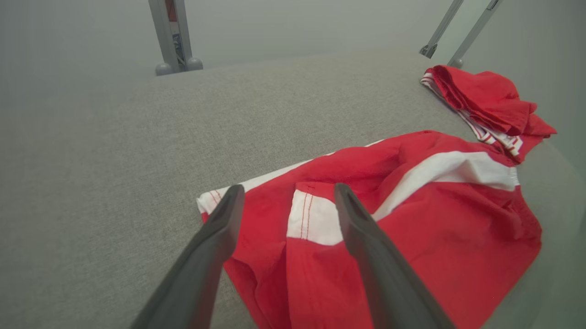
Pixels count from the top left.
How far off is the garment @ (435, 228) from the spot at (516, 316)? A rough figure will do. Close to 122 mm.
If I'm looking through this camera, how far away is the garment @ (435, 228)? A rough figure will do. Estimated at 164 mm.
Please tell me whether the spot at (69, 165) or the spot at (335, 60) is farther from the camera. That's the spot at (335, 60).
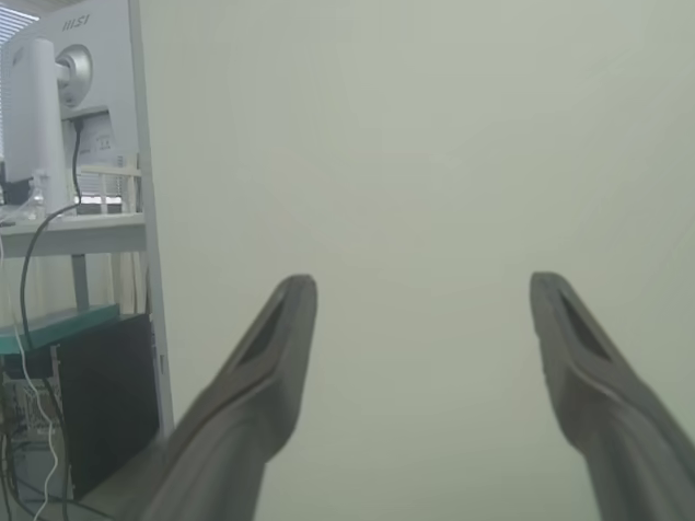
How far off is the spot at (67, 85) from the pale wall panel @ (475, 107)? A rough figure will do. Close to 1024 mm.
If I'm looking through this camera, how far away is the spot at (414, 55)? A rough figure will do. Estimated at 768 mm.
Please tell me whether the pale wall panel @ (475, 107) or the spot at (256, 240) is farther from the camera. That's the spot at (256, 240).
